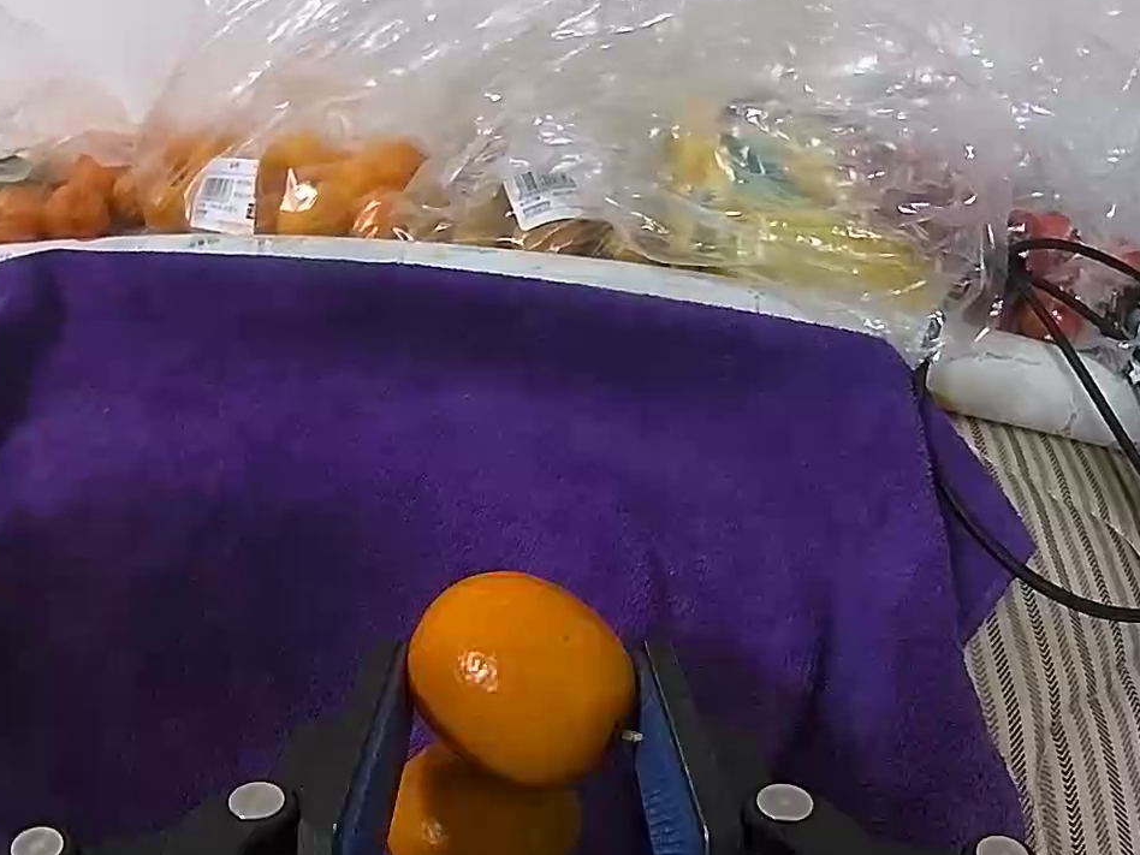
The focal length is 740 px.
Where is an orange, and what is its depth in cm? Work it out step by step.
Position in the image: (522, 677)
Edges: (425, 614), (611, 736)
Span in the image = sqrt((611 - 425)^2 + (736 - 614)^2) = 222 px
Real span ≈ 3.4 cm
Depth = focal length * real span / span in the image = 740 * 3.4 / 222 = 11.3 cm
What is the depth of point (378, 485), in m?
0.209
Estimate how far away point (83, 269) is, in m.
0.259
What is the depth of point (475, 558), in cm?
19.0
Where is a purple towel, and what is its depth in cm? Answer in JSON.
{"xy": [221, 476], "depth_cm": 21.3}
